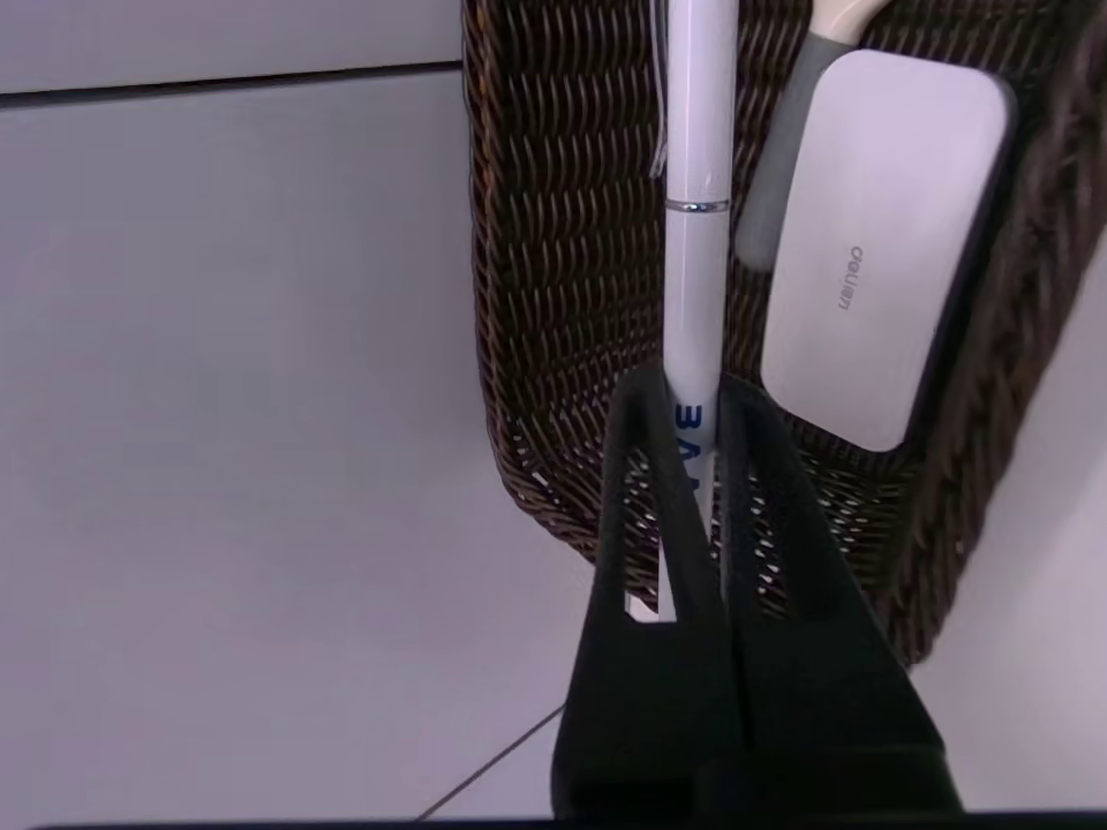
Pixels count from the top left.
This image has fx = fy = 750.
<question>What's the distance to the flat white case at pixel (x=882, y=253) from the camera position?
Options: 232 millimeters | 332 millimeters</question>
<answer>232 millimeters</answer>
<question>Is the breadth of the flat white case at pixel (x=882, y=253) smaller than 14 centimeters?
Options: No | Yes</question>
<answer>Yes</answer>
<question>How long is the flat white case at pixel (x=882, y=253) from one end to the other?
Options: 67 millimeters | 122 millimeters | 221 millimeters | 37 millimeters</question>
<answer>122 millimeters</answer>
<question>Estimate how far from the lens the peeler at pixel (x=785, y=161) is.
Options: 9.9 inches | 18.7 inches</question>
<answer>9.9 inches</answer>
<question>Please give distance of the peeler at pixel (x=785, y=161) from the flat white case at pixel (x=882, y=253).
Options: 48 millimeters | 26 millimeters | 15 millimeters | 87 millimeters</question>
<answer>48 millimeters</answer>
